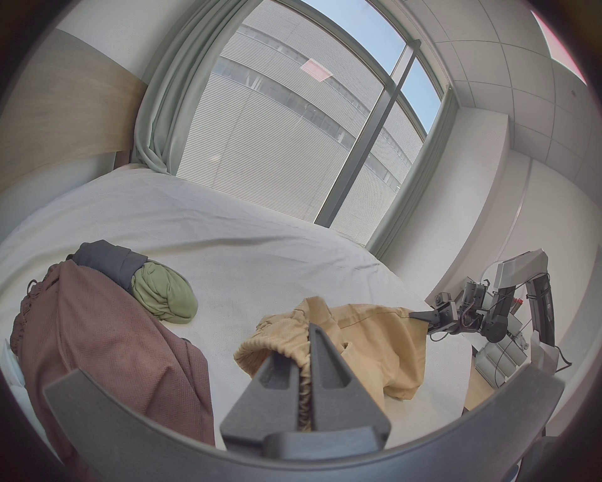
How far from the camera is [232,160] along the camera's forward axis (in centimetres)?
103.7

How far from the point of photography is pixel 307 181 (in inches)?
54.15

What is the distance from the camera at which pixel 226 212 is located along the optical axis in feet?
2.376

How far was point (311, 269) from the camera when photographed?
61.5 centimetres

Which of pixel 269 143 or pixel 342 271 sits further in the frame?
pixel 269 143

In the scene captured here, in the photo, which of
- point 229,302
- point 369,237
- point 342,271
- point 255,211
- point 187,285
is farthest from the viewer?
point 369,237

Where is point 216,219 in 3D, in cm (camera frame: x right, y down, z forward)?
(-33.8, -8.9, 60.9)

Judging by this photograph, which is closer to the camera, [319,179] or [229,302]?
[229,302]

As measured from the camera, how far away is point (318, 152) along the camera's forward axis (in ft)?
4.205

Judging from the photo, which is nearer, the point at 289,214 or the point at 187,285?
the point at 187,285

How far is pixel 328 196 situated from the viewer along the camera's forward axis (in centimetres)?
153.6

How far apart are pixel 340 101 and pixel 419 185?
136.5cm

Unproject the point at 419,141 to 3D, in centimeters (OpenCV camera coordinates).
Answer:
(150.8, -127.2, 157.3)

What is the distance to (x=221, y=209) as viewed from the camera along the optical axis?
2.383ft

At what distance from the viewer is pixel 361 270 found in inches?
35.18

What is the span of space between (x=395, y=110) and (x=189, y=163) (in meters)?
1.978

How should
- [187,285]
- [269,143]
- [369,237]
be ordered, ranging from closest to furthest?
1. [187,285]
2. [269,143]
3. [369,237]

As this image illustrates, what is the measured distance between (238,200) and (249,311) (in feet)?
2.804

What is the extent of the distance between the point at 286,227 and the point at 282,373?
2.950ft

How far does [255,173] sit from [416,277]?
2.078 m

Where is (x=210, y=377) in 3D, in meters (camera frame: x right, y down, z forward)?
(-0.131, 0.197, 0.172)

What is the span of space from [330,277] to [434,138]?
2.221 m

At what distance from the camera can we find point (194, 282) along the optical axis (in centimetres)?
30.6
